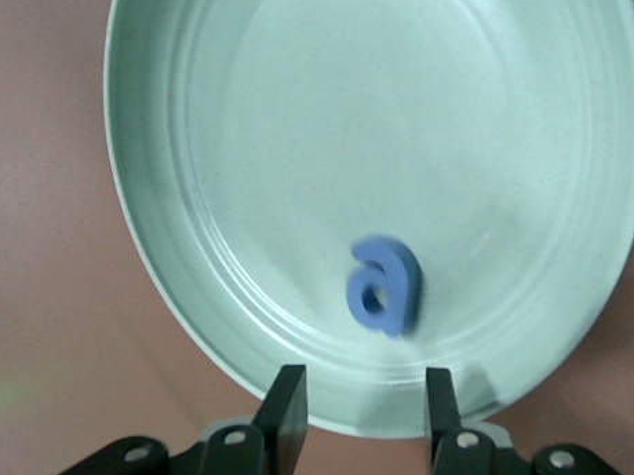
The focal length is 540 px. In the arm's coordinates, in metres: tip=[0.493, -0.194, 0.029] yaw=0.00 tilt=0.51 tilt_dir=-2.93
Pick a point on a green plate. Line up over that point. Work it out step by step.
Green plate: pixel (352, 57)
Spot straight below the gripper: (400, 377)
Offset right in the picture ≈ -0.019 m
Offset up in the picture ≈ 0.109 m
Picture right, in the arm's axes = (cos(yaw), sin(yaw)) = (cos(0.00), sin(0.00)) = (1.000, 0.000)
Picture up, in the arm's axes = (-sin(yaw), cos(yaw)) = (0.000, 1.000)
Move = offset right × picture right + offset up × picture up = -0.019 × (1.000, 0.000) + 0.109 × (0.000, 1.000) = (-0.019, 0.109) m
Goal = tip + move = (0.493, -0.194) + (-0.019, 0.109) = (0.474, -0.085) m
Length of the move = √((-0.019)² + 0.109²) = 0.111 m
Already lined up (within 0.02 m)? 0.111 ≥ 0.02, so no
